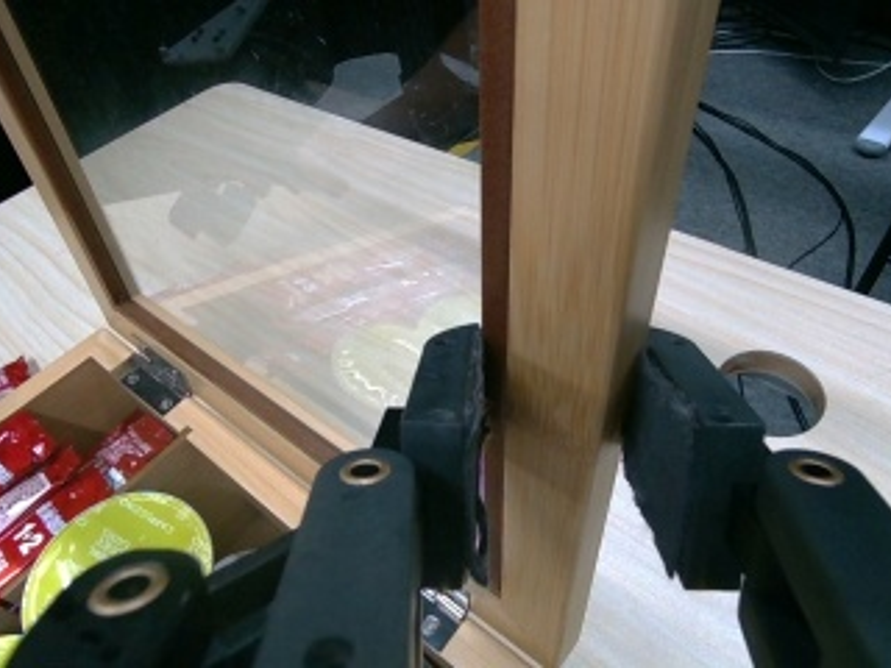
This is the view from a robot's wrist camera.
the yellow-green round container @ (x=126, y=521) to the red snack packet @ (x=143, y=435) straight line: 6.0 centimeters.
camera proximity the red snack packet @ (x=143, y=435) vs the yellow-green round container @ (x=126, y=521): The yellow-green round container.
